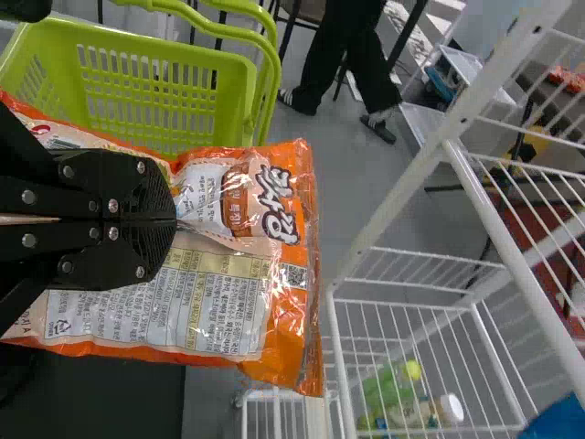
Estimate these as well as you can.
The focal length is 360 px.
- depth of the spot at (477,64)
In meters, please. Number only.
= 2.06
- Range to the spot at (302,122)? In meters, please. Number only.
= 2.04
- Let me know whether the spot at (207,413) is farther from the camera than 2.5 meters. True or false?
= False.
- Camera distance of the spot at (121,164)? In meters, please. Number only.
= 0.13
- Would the spot at (430,124) be farther from the viewpoint than the spot at (314,147)? True or false?
= True.
- How far does the camera sit from the spot at (466,99)? In meters, please. Number only.
= 0.29
- What's the 3D distance the spot at (207,413) to the spot at (302,122)? In meters, please. Number only.
= 1.53
